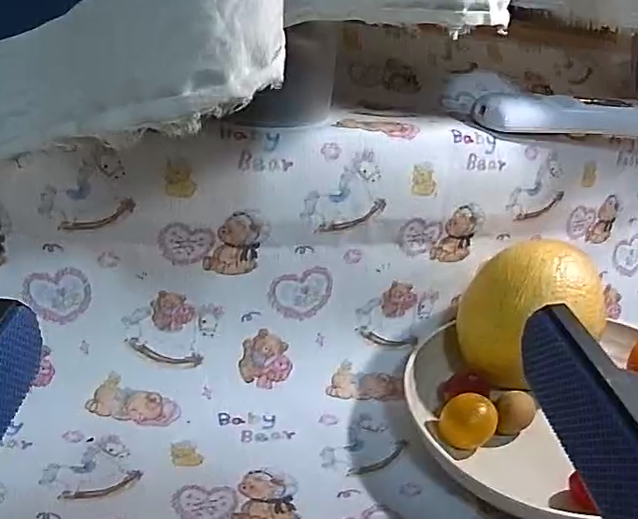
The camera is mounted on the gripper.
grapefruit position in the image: (522, 300)
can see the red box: NO
